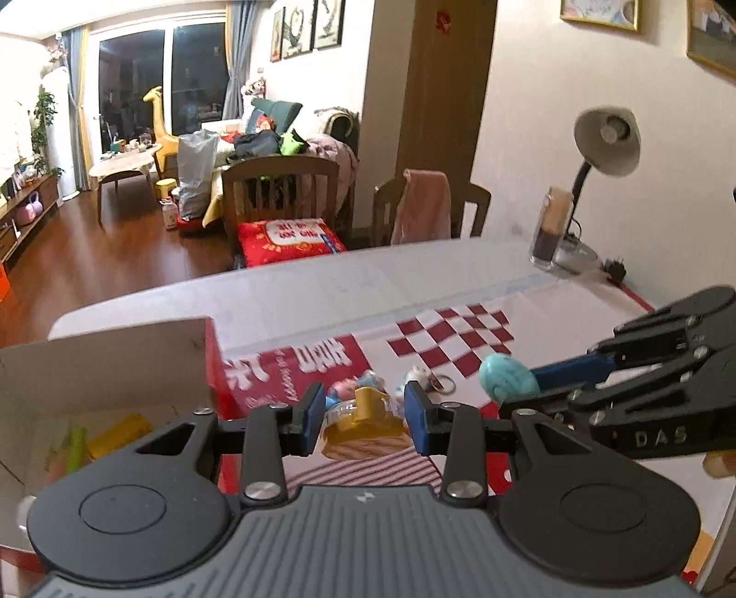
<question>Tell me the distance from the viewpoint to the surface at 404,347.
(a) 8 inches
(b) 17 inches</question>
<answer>b</answer>
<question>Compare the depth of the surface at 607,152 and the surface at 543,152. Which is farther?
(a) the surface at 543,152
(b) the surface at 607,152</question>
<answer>a</answer>
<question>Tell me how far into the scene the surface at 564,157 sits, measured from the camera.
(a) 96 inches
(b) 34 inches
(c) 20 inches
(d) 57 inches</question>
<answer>b</answer>
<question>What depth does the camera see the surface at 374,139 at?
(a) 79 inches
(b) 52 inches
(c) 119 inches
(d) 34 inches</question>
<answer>a</answer>
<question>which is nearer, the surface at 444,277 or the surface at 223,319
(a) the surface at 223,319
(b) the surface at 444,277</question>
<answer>a</answer>
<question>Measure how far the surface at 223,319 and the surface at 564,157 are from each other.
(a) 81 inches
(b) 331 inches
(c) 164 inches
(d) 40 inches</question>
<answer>d</answer>
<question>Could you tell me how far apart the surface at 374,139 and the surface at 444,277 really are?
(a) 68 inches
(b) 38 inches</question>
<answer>a</answer>
